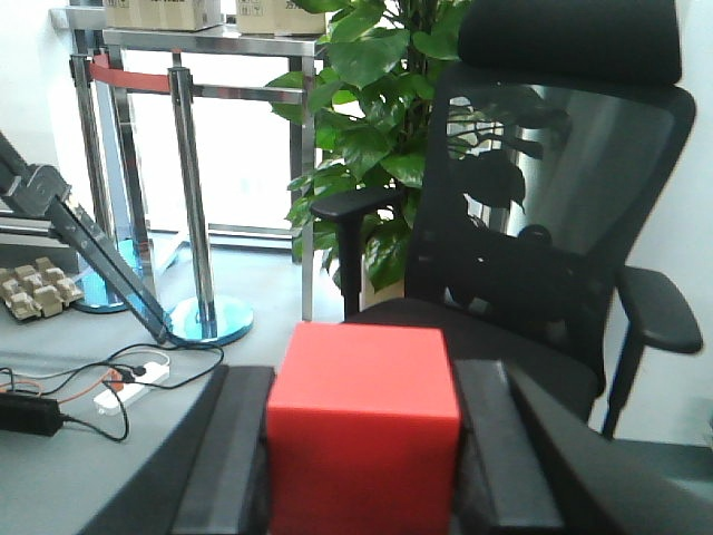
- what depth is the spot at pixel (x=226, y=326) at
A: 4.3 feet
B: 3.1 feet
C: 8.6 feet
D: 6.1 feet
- D
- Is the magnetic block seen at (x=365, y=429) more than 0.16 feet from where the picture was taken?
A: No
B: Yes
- B
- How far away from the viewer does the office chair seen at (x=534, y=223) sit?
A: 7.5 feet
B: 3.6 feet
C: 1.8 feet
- B
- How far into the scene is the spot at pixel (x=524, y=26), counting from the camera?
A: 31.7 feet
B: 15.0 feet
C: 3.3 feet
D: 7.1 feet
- C
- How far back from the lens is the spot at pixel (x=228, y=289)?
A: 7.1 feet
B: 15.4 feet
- A
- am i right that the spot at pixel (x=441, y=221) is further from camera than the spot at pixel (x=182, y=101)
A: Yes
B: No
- B
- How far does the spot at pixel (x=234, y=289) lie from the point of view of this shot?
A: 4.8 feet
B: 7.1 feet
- B
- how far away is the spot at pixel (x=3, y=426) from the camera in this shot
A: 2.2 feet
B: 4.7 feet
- B
